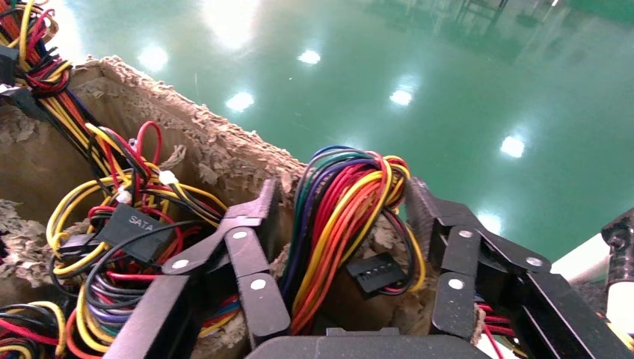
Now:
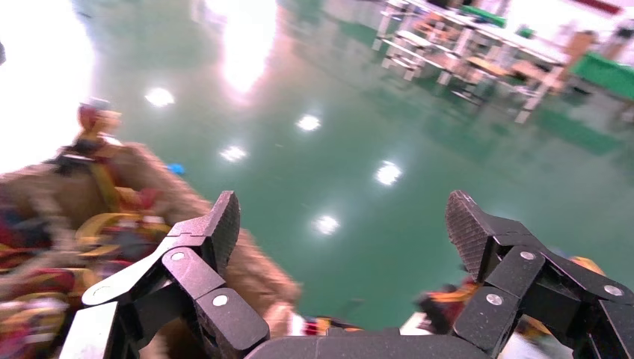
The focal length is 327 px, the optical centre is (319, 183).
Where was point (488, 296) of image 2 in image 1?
on the gripper
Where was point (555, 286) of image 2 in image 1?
on the gripper
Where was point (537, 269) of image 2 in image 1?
on the gripper
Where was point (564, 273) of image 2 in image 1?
on the gripper
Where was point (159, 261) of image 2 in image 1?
on the gripper
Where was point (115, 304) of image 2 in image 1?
on the gripper
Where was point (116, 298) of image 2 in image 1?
on the gripper
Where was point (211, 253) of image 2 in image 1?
on the gripper
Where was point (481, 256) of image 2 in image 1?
on the gripper
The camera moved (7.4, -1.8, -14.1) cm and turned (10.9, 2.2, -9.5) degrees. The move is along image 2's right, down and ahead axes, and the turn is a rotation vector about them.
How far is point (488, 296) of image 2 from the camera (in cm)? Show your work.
In image 1: it moves with the camera, so can't triangulate
Depth by eye: about 8.1 cm
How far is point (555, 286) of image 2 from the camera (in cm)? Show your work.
In image 1: it moves with the camera, so can't triangulate
Depth by eye: about 9.4 cm
